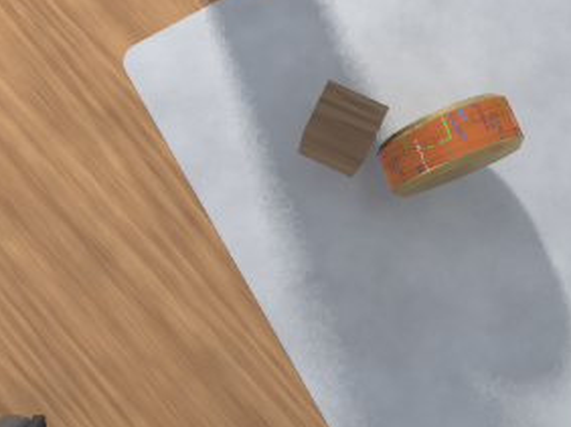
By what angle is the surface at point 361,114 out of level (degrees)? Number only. 0
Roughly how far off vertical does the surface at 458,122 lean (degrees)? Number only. 82
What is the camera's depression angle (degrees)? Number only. 80
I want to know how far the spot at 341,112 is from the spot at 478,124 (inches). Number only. 3
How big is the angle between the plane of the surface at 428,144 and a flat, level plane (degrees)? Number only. 35
